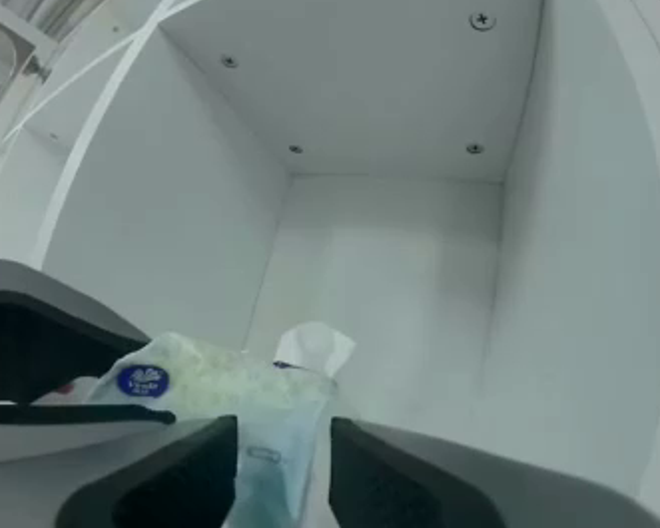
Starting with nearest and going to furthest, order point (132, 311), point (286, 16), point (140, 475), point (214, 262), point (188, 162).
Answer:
point (140, 475) → point (286, 16) → point (132, 311) → point (188, 162) → point (214, 262)

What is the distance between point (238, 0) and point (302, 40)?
0.171 ft

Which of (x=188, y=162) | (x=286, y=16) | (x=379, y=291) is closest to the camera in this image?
(x=286, y=16)

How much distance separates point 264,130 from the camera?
0.304m

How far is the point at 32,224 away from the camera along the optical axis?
0.377m

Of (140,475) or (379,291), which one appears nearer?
(140,475)

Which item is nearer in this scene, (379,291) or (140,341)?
(140,341)

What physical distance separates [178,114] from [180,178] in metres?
0.054

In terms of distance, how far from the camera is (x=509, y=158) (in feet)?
0.860

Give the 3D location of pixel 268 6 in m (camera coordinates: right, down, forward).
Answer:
(-0.034, -0.171, 0.162)

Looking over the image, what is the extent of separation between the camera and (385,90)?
224 mm

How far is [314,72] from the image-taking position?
21.8 centimetres

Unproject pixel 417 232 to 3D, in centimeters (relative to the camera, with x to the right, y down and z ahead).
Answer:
(9.4, -3.4, 32.2)

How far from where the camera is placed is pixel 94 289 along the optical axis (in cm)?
16.8

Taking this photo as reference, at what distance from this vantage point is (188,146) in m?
0.229

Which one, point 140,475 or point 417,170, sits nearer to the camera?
point 140,475

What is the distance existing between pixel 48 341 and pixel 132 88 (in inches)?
7.16

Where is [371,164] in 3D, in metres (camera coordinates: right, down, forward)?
(0.049, -0.112, 0.335)

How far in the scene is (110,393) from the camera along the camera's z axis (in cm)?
10.1

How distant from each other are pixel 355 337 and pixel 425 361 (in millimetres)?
74

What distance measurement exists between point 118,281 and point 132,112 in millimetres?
126

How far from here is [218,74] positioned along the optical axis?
0.748ft

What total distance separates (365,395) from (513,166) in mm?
258
